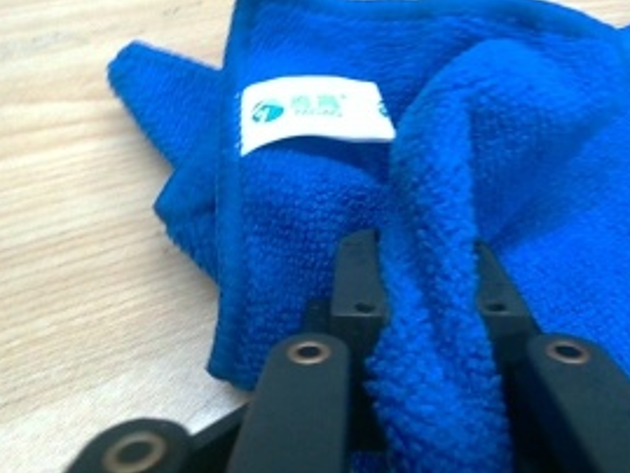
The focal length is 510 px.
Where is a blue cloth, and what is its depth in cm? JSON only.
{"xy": [514, 197], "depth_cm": 10.4}
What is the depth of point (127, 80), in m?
0.130
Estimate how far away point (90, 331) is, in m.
0.119
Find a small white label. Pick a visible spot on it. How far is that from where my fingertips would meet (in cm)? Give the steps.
Where the fingertips would meet: at (400, 277), depth ≈ 11.4 cm
Small white label: at (315, 111), depth ≈ 11.1 cm
Forward = object depth - fingertip depth = 11.1 - 11.4 = -0.3 cm
Right of the fingertips ≈ -1.9 cm
Down from the fingertips ≈ -3.6 cm
Distance = √(forward² + right² + down²) = √((-0.3)² + (-1.9)² + (-3.6)²) = 4.1 cm
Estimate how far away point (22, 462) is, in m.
0.104
